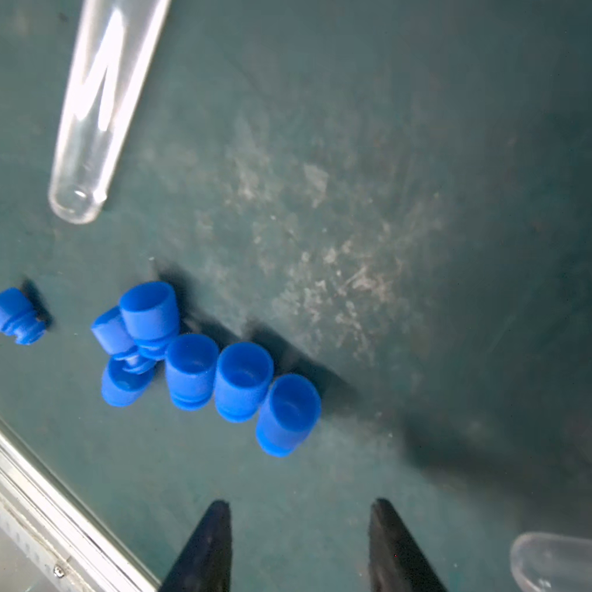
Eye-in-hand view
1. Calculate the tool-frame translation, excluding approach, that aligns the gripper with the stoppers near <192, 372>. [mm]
left 30; up 20
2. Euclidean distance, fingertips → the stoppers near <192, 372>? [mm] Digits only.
47
